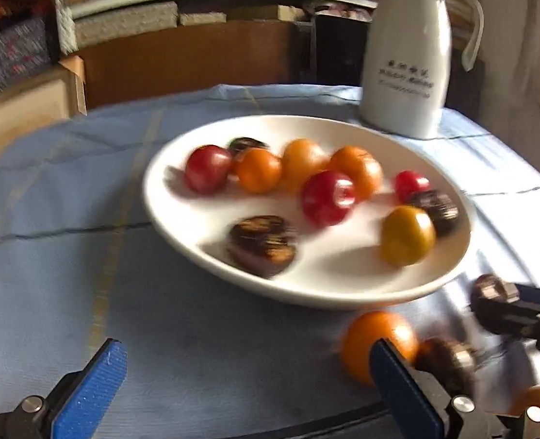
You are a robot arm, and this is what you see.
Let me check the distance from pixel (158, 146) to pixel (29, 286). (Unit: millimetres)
Roughly 224mm.
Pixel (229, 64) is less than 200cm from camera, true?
Yes.
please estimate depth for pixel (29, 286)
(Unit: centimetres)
Roughly 16.3cm.
